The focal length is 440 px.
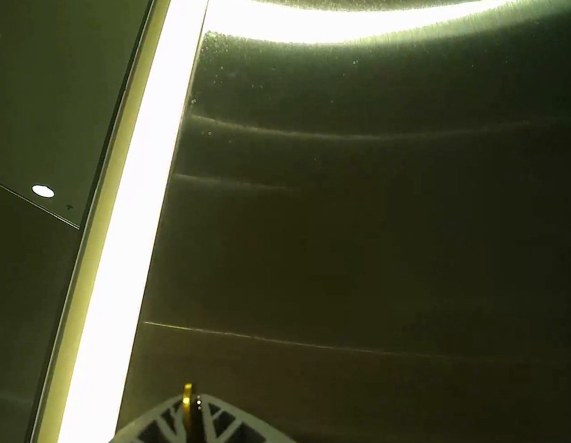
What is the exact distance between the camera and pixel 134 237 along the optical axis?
39.5 cm

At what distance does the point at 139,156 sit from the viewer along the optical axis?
42.6 cm

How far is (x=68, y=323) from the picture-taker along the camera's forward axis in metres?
0.333

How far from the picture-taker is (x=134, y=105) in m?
0.439
